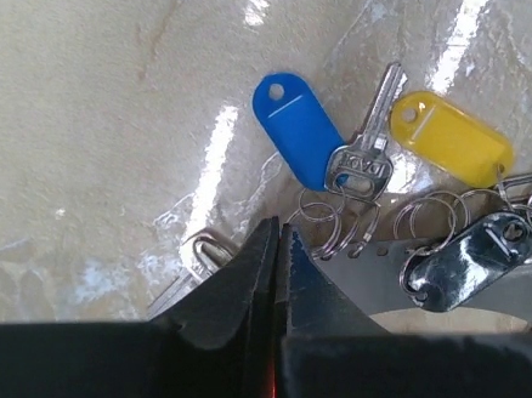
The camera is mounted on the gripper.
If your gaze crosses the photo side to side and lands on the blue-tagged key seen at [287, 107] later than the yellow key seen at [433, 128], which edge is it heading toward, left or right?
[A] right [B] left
B
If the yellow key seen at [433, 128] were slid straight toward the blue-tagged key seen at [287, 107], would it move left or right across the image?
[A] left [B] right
A
